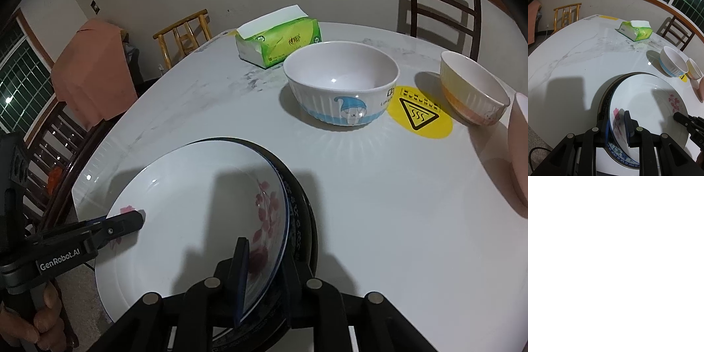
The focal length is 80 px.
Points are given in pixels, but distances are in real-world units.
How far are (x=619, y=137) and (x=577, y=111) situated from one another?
0.298 feet

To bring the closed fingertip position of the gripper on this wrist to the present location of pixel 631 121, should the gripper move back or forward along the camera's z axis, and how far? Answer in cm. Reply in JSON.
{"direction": "back", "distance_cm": 3.9}

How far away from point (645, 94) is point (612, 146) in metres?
0.114

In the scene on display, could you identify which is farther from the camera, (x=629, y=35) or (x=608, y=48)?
(x=629, y=35)

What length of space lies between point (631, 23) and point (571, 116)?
1.111 ft

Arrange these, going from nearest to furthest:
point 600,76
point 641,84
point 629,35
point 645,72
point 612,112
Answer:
1. point 612,112
2. point 641,84
3. point 600,76
4. point 645,72
5. point 629,35

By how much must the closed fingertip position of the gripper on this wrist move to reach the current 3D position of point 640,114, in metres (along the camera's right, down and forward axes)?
(0.042, 0.007, 0.011)

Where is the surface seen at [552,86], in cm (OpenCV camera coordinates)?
(-14.3, -0.5, 14.8)

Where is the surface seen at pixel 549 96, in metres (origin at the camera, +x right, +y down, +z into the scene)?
(-0.145, 0.016, 0.137)

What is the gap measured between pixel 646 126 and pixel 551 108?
0.187m

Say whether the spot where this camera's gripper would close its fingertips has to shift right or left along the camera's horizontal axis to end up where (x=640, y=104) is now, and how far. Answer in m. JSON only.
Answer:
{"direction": "right", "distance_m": 0.044}

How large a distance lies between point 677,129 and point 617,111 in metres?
0.134

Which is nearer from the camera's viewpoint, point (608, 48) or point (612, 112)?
point (612, 112)

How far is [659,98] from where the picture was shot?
0.165 metres

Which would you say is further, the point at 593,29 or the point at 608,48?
the point at 593,29

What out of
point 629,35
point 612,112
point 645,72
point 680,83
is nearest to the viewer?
point 612,112

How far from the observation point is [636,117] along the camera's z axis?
136 mm

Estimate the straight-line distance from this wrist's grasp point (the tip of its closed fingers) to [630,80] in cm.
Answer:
6.0

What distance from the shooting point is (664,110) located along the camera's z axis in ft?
0.504

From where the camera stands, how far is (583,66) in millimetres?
188

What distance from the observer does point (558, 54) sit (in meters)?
0.193

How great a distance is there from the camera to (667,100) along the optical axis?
0.160 metres

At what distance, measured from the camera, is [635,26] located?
247mm

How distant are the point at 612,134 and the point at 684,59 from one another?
583 millimetres

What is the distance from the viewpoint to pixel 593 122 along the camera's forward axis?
13.7 cm

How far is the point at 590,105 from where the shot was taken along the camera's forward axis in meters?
0.150

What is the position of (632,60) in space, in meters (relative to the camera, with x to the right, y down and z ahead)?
(0.047, -0.079, 0.230)
